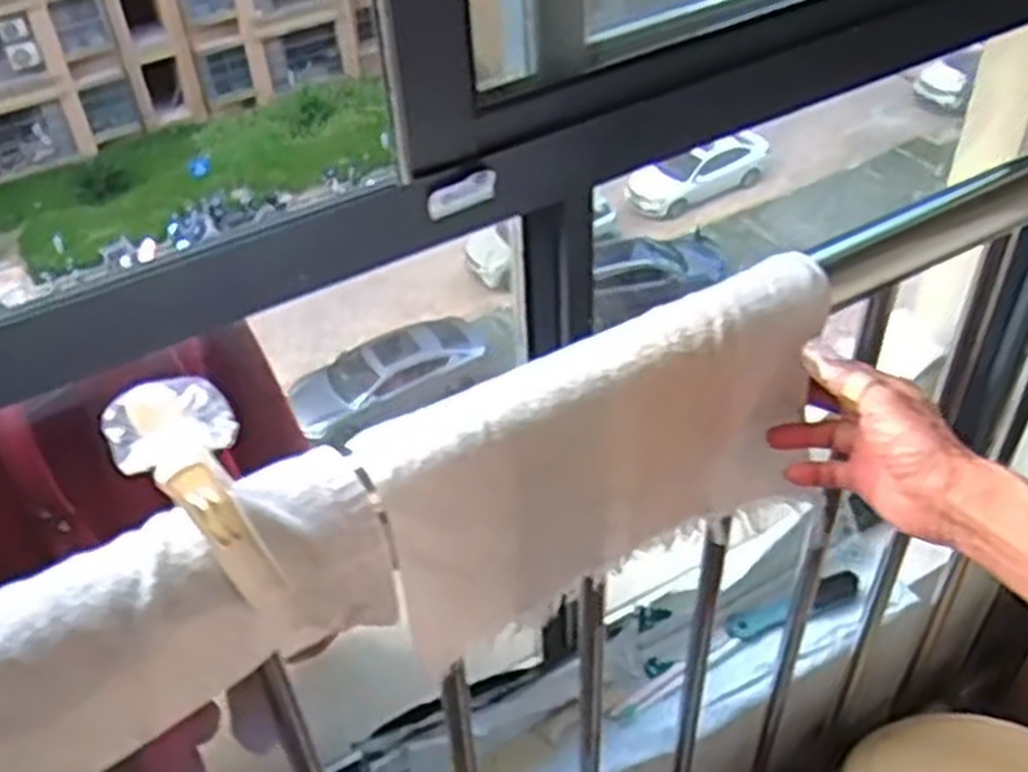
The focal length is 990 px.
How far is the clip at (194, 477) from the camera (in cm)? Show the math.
Opposite edges: (102, 412), (284, 595)
Actual size ~ 14.0 cm
Size in the image = sqrt((284 - 102)**2 + (595 - 412)**2) = 258 px
Depth = focal length * actual size / size in the image = 990 * 14.0 / 258 = 53.7 cm
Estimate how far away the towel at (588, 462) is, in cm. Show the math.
Opposite edges: (379, 499), (829, 305)
Actual size ~ 33.2 cm
Size in the image = sqrt((829 - 379)**2 + (499 - 305)**2) = 490 px
Depth = focal length * actual size / size in the image = 990 * 33.2 / 490 = 67.1 cm
